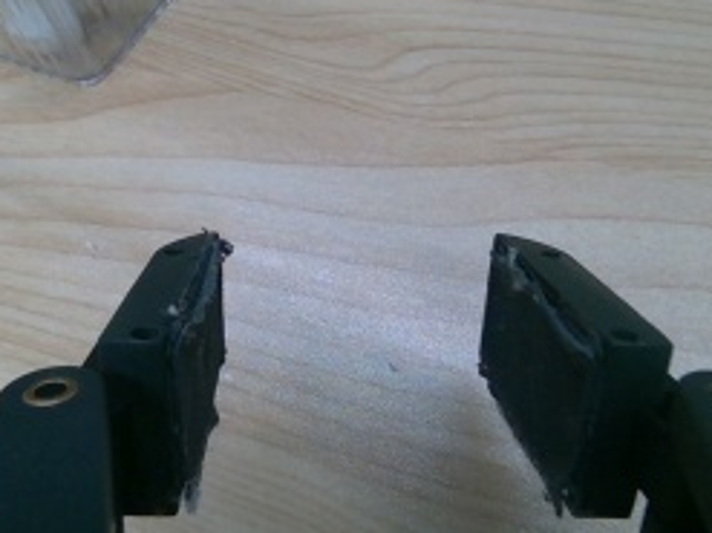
Q: Give the depth of the surface at (670, 168) relative to the camera. Roughly is fine.
A: ~15 cm
Q: Please tell me the depth of the surface at (105, 292) as seen from the camera. Roughly is fine.
A: ~14 cm
Q: I need to know which of the surface at (171, 1) and the surface at (272, 341) is farther from the camera.
A: The surface at (171, 1)
Q: need distance the surface at (557, 436) to the box seen at (53, 4)
Roughly is fine.
A: ~14 cm
